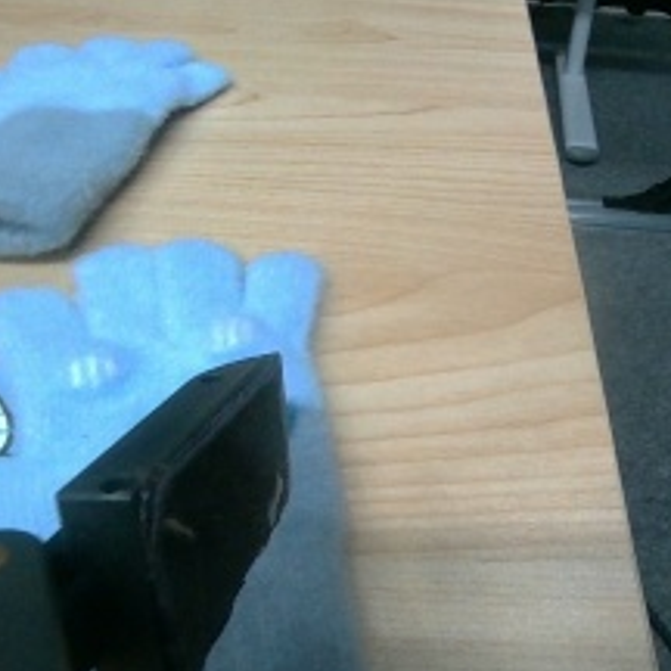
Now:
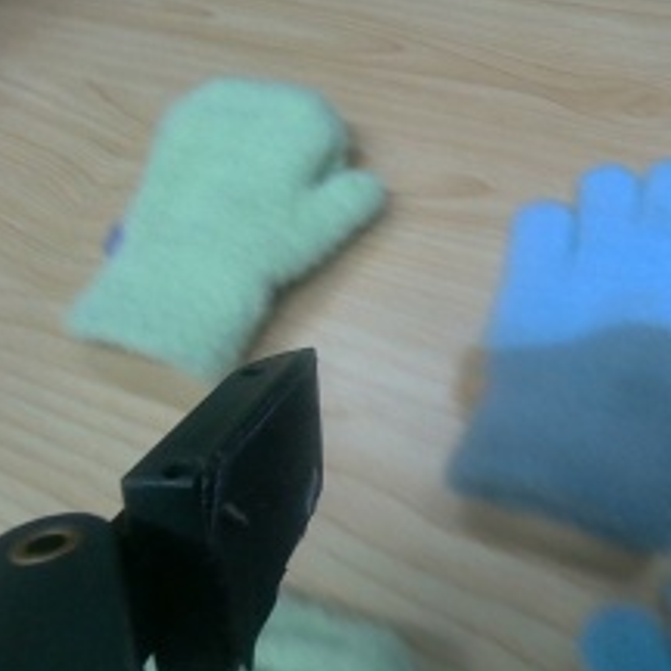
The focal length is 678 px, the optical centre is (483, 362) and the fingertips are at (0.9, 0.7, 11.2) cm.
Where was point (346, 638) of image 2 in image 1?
out of view
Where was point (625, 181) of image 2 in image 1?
[58, 49]
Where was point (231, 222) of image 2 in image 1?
out of view
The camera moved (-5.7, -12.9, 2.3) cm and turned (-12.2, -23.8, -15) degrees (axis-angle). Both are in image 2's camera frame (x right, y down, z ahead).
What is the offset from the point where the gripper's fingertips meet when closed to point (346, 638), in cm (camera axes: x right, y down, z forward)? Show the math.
In image 1: out of view, so can't triangulate
Depth by eye ≈ 14.6 cm
Right of the camera = (x − centre x) × depth ÷ focal length = (346 − 483) × 14.6 ÷ 678 = -3.0 cm
Down from the camera = (y − centre y) × depth ÷ focal length = (638 − 362) × 14.6 ÷ 678 = 5.9 cm
Offset = (right, down, depth) − fingertips = (-3.0, 5.9, 14.6) − (0.9, 0.7, 11.2) = (-3.9, 5.2, 3.4) cm
Between the fingers? no
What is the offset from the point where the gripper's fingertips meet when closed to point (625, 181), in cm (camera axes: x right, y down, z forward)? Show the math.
In image 1: (58, 49)
Lens distortion: small
With the camera's turn undone = (58, 49) rotated by (12.2, 23.8, 15) degrees = (460, -156)
Shift in y = -156 − 181 = -337 px
Pixels from centre = -156 − 362 = -518 px
Depth = (focal length × move down − pixels from centre × move ahead) ÷ shift = (678 × (-12.9) − (-518) × 2.3) ÷ (-337) = (-8746.2 − (-1191.4)) ÷ (-337) = -7554.8 ÷ (-337) = 22.4 cm
Right of the camera = (x − centre x) × depth ÷ focal length = (625 − 483) × 22.4 ÷ 678 = 4.7 cm
Down from the camera = (y − centre y) × depth ÷ focal length = (181 − 362) × 22.4 ÷ 678 = -6.0 cm
Offset = (right, down, depth) − fingertips = (4.7, -6.0, 22.4) − (0.9, 0.7, 11.2) = (3.8, -6.7, 11.2) cm
Between the fingers? no
